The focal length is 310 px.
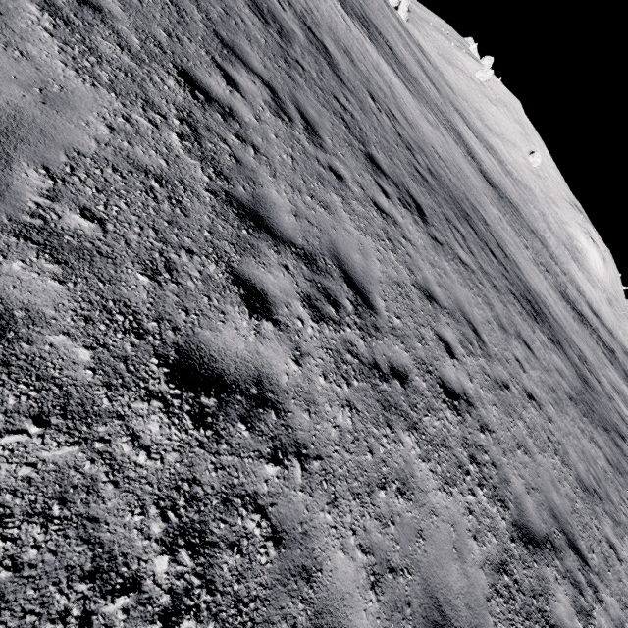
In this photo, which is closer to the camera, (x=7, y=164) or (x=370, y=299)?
(x=7, y=164)

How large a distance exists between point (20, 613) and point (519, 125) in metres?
102

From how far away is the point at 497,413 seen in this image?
231 inches

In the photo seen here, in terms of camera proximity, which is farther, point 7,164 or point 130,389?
point 7,164

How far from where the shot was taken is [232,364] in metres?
2.61

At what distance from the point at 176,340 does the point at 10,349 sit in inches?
35.6

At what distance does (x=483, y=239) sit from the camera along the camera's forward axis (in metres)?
13.5

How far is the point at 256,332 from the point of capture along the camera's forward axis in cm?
295

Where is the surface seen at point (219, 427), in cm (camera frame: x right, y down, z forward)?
(-69, 83, 229)

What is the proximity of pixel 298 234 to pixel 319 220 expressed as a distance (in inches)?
29.1

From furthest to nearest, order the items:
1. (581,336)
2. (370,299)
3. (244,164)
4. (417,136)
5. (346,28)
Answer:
1. (581,336)
2. (346,28)
3. (417,136)
4. (370,299)
5. (244,164)

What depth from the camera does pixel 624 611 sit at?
5.50 meters

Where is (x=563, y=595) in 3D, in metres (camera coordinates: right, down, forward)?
(3.51, 3.95, 4.41)

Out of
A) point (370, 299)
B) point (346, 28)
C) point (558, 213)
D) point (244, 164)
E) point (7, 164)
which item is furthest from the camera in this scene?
point (558, 213)

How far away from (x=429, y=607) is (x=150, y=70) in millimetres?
6347

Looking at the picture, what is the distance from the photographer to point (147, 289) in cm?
241

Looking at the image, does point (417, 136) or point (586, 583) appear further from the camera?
point (417, 136)

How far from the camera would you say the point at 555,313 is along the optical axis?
695 inches

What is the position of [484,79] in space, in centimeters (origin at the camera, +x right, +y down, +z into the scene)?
(4039, -5553, 7450)

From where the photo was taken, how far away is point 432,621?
276 cm

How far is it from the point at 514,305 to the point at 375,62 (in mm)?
15415

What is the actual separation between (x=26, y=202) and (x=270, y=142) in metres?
3.66

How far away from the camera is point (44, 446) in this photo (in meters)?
1.62
